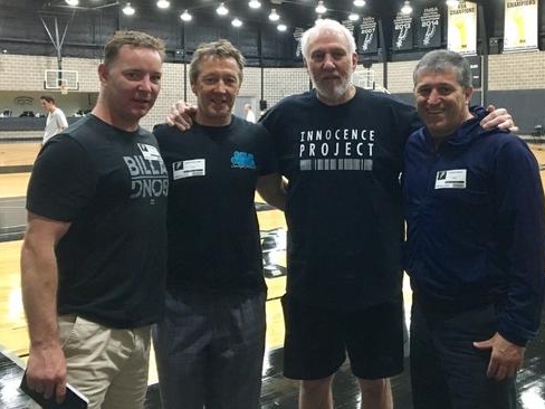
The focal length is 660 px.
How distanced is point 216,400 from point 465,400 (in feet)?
3.16

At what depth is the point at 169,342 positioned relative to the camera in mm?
2577

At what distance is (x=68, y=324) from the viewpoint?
7.36 ft

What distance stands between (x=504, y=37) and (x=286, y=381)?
1047 inches

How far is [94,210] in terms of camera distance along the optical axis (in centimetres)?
221

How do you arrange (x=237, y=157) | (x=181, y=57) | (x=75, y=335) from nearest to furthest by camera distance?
(x=75, y=335), (x=237, y=157), (x=181, y=57)

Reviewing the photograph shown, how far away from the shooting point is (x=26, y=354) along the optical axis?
182 inches

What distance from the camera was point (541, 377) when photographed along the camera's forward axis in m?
3.98

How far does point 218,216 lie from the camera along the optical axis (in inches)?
102

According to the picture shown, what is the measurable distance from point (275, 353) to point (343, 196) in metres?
2.13

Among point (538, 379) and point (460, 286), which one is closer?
point (460, 286)

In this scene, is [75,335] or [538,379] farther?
[538,379]

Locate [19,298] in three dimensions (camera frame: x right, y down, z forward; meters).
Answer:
(-2.27, 0.85, 6.04)

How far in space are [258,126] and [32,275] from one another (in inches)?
45.0

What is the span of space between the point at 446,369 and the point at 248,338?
77 cm

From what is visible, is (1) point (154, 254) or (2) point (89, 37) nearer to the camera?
(1) point (154, 254)

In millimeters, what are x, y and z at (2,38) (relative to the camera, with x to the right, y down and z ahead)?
(-11798, -7268, 29507)

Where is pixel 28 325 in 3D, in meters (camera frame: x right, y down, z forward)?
(-0.77, 0.38, 2.12)

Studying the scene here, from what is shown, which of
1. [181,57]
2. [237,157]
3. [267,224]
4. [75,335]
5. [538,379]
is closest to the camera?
[75,335]

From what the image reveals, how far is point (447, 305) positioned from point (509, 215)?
41cm

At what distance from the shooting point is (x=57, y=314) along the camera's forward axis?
2246mm

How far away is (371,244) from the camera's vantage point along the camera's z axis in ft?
9.12

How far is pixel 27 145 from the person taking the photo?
2742cm
